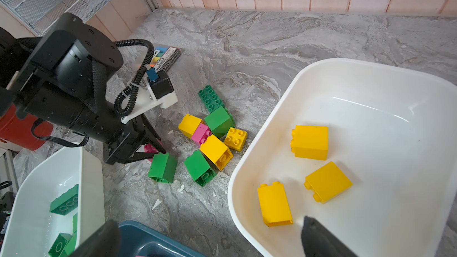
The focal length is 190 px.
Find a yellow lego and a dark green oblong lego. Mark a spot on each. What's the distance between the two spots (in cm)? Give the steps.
Yellow lego: at (276, 213), depth: about 21.7 cm
Dark green oblong lego: at (162, 169), depth: about 31.3 cm
Difference in the image plane: about 15.7 cm
Depth difference = 31.3 - 21.7 = 9.6 cm
Total distance = sqrt(difference in the image plane^2 + depth difference^2) = sqrt(15.7^2 + 9.6^2) = 18.4 cm
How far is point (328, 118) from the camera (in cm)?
27.7
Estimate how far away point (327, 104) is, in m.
0.29
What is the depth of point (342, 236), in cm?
20.9
